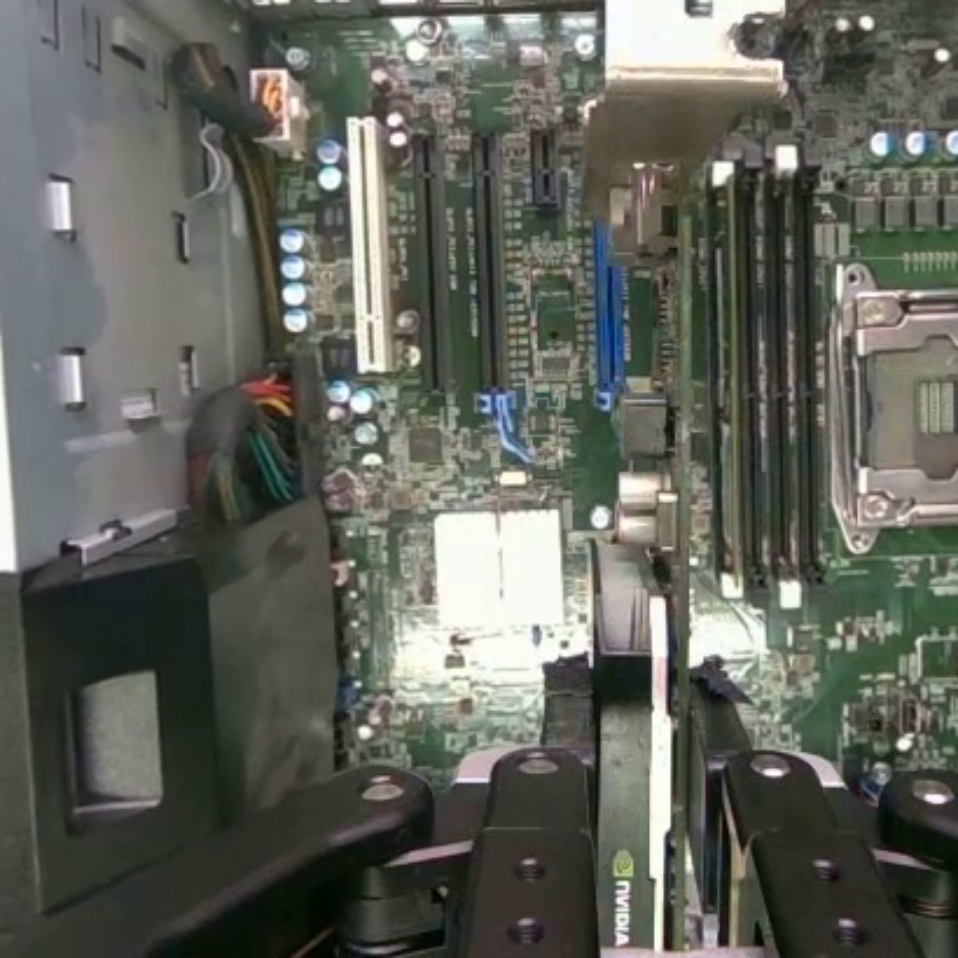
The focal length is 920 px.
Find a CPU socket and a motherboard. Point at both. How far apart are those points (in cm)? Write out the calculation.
CPU socket: at (935, 372), depth ≈ 32.5 cm
Motherboard: at (914, 433), depth ≈ 32.6 cm
Difference across the image ≈ 2.3 cm
Depth difference = 32.6 − 32.5 = 0.1 cm
Distance = √(difference across the image² + depth difference²) = √(2.3² + 0.1²) = 2.3 cm
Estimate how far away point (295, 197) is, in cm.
32.0
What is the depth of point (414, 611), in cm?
33.0
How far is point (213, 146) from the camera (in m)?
0.279
